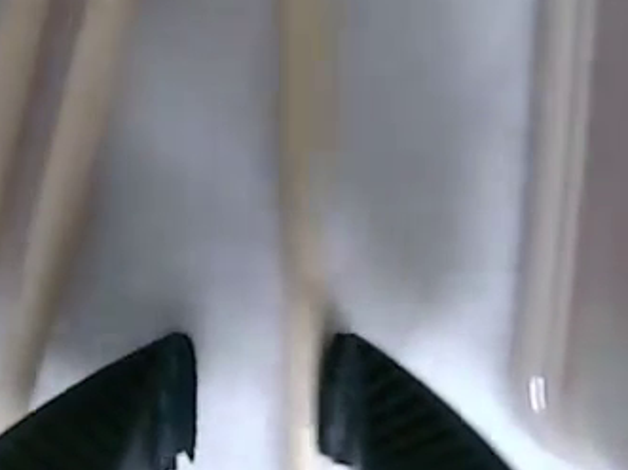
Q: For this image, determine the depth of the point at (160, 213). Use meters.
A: 0.13
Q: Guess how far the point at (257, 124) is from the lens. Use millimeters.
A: 132
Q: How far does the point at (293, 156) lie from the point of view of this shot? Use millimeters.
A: 132
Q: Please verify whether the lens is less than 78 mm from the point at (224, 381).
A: no
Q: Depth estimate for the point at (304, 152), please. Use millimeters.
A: 132
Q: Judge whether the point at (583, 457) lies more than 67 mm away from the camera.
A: yes
